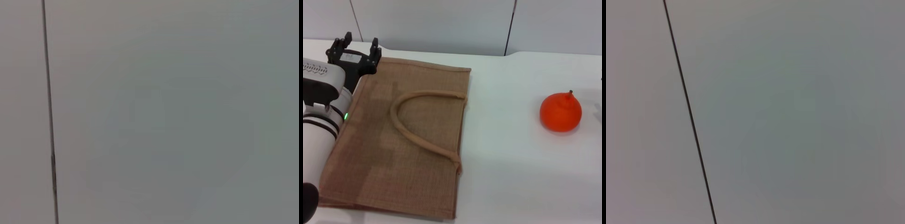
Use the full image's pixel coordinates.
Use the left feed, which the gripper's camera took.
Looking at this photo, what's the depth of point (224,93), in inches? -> 13.7 in
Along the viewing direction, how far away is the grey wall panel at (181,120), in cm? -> 35.8 cm
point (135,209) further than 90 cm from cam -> no
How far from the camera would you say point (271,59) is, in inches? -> 13.2 in
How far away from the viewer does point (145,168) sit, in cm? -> 37.2 cm
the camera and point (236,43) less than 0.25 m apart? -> no
